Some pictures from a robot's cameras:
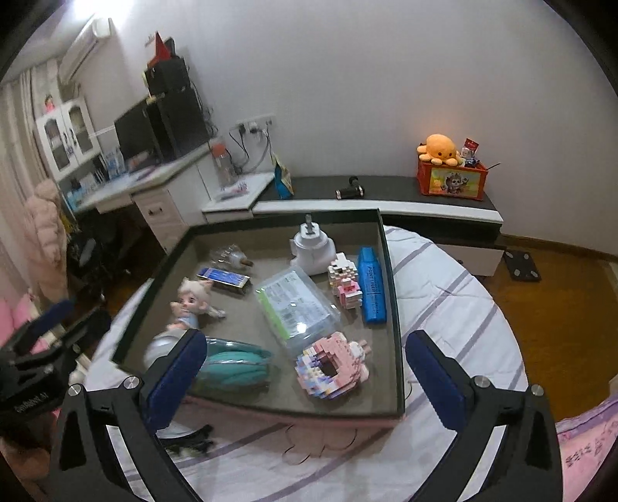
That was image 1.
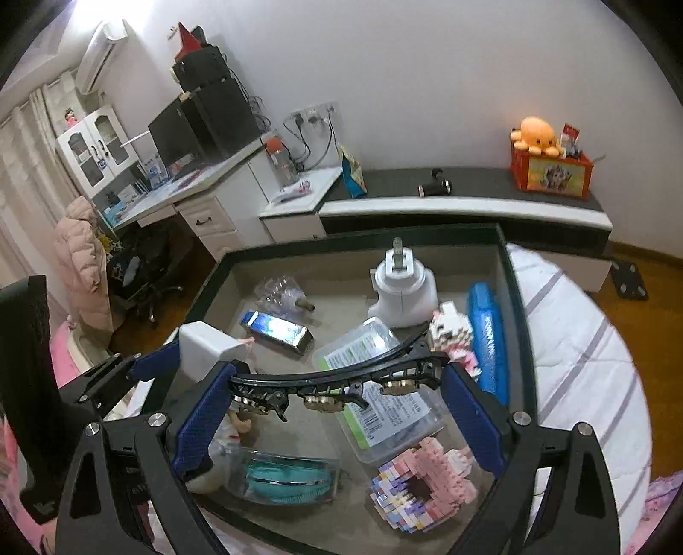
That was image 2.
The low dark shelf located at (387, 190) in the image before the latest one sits 40.5 inches from the camera.
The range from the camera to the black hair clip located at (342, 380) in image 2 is 3.9 inches.
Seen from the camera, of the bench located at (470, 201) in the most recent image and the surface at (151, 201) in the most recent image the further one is the surface at (151, 201) in the most recent image.
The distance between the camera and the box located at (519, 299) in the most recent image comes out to 5.2 inches.
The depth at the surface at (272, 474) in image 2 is 4.7 inches.
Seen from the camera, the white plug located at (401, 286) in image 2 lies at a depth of 7.1 inches.
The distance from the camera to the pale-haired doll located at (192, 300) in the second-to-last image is 9.7 inches.
